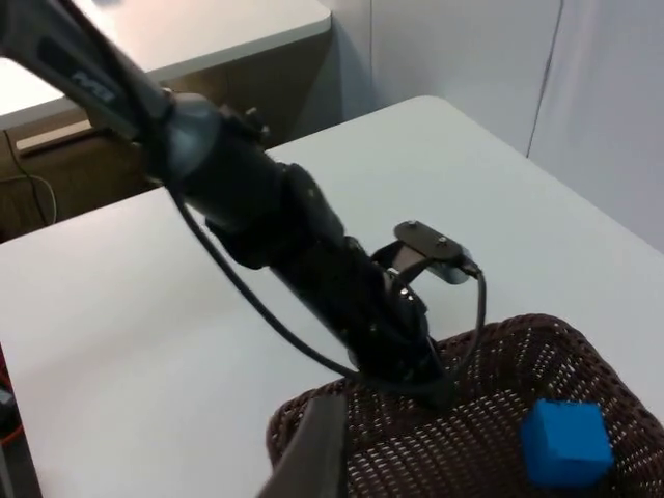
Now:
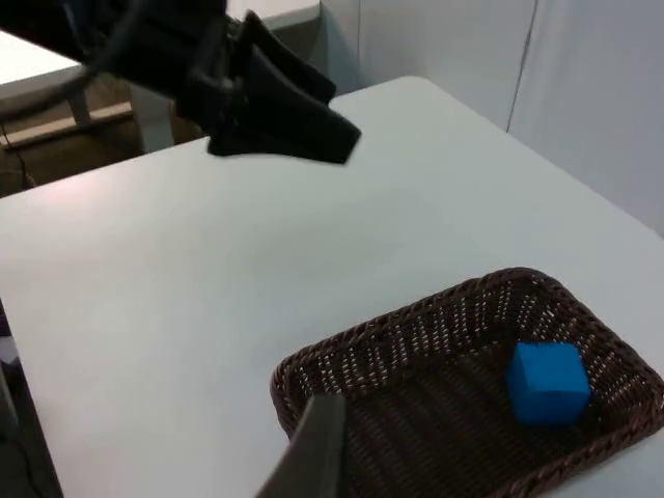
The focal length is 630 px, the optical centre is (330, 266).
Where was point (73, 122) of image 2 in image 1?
[87, 126]
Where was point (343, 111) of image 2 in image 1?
[356, 136]
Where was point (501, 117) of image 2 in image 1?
[521, 142]
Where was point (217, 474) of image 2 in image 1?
out of view
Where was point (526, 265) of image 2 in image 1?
[549, 311]
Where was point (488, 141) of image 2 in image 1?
[506, 167]
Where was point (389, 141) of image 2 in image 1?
[403, 169]
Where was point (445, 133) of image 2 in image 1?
[462, 159]
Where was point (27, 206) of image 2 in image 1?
[33, 249]
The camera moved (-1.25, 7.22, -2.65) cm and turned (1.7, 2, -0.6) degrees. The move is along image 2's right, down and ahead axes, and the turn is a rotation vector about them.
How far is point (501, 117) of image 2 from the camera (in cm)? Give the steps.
In image 1: (521, 142)
Lens distortion: small
Corrected for the turn = (521, 142) rotated by (-1.7, -2, 0.6) degrees = (497, 164)
Parallax in y = 164 - 117 = 47 px
Pixels from centre = 164 - 266 = -102 px
Depth = (focal length × move down - pixels from centre × move ahead) / parallax = (630 × 7.22 - (-102) × (-2.65)) / 47 = (4548.6 - 270.3) / 47 = 4278.3 / 47 = 91.0 cm
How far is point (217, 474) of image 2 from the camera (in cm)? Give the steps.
In image 1: out of view, so can't triangulate
Depth ≈ 53.8 cm
